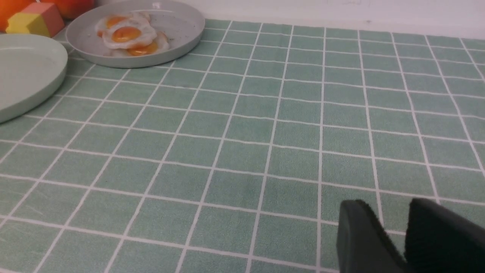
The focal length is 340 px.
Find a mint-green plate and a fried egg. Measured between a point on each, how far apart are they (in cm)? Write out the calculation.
Mint-green plate: pixel (32, 53), depth ≈ 45.0 cm
Fried egg: pixel (113, 19), depth ≈ 52.1 cm
Gap in the image plane ≈ 10.5 cm
Depth gap = 52.1 − 45.0 = 7.1 cm
Straight-line distance = √(gap in the image plane² + depth gap²) = √(10.5² + 7.1²) = 12.7 cm
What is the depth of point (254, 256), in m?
0.248
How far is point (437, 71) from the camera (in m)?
0.437
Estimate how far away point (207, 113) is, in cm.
37.1
